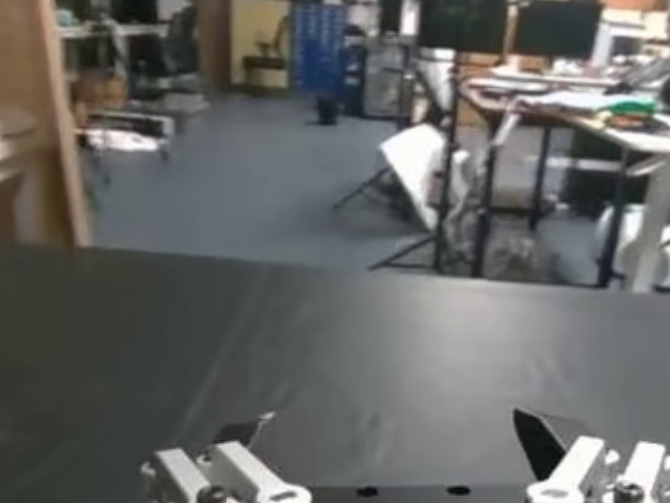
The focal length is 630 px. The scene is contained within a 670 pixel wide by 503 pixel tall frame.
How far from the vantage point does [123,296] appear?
1.816 feet

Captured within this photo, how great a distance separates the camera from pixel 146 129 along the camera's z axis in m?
4.871

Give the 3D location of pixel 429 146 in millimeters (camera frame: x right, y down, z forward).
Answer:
(509, -559, 3398)

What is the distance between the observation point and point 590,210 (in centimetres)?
364.9

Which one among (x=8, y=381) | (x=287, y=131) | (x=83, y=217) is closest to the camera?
(x=8, y=381)

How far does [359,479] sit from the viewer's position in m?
0.351

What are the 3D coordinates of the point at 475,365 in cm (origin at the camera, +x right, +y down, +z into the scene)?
(10.6, 8.6, 46.8)

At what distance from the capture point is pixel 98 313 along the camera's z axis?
0.522 metres

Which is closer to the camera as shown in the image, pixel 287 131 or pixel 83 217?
pixel 83 217

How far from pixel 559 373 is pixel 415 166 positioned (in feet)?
9.348

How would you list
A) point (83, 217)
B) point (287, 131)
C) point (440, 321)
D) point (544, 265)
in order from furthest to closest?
1. point (287, 131)
2. point (544, 265)
3. point (83, 217)
4. point (440, 321)

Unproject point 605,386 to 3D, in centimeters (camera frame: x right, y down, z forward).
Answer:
(19.7, 9.8, 44.5)

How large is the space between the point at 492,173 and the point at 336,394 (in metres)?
1.866

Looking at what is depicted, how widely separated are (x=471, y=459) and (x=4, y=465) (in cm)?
26.4

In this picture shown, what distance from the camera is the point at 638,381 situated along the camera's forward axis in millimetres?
454

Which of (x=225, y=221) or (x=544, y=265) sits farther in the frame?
(x=225, y=221)

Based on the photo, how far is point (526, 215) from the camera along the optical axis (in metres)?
3.435

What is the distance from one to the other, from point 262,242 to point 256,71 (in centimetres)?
442.8

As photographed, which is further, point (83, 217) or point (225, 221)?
point (225, 221)

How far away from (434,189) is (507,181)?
756mm

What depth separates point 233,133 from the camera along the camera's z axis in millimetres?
5177

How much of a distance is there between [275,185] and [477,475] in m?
3.572

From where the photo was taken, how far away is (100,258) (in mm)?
629
